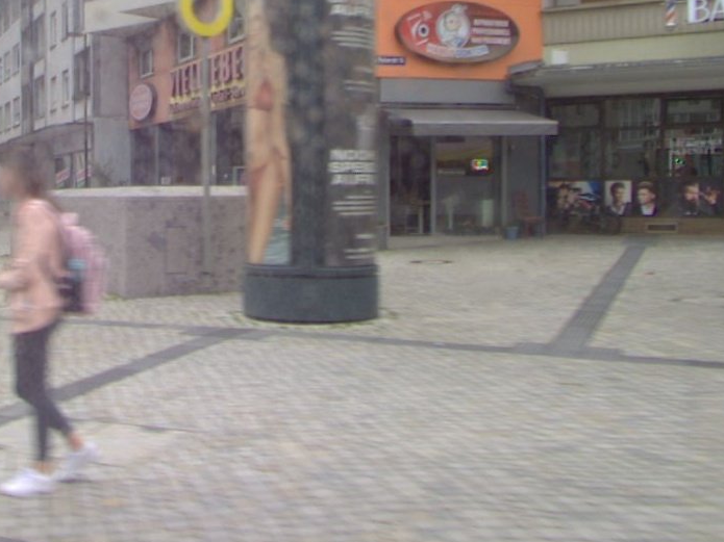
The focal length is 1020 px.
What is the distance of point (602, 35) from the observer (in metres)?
23.8

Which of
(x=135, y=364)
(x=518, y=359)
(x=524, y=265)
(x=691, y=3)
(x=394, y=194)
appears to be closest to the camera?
(x=135, y=364)

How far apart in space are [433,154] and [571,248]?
3.51 metres

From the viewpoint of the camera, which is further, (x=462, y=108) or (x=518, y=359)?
(x=462, y=108)

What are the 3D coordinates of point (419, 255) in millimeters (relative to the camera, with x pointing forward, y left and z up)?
(20916, -1041, 299)

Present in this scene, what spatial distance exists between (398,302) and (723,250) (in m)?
9.94

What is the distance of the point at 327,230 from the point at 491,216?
1355cm

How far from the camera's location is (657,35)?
23.4 m

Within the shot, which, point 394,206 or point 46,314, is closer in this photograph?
point 46,314

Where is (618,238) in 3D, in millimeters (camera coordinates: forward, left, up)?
(23869, -5280, 703)

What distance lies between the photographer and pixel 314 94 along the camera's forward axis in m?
11.0

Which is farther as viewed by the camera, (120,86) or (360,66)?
(120,86)

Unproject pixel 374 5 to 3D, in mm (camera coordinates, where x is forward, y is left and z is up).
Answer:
(11491, -119, 2813)

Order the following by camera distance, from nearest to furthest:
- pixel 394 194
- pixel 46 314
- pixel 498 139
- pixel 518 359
pixel 46 314, pixel 518 359, pixel 498 139, pixel 394 194

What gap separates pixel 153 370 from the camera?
28.1 feet

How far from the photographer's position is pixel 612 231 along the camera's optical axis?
976 inches

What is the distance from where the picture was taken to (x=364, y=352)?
978 centimetres

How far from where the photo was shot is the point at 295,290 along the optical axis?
11.1 metres

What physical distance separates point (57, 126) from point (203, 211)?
87.1 feet

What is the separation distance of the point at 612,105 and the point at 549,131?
18.7 ft

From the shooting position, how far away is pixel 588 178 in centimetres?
2491

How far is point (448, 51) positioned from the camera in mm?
22883

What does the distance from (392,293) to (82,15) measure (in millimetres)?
30385
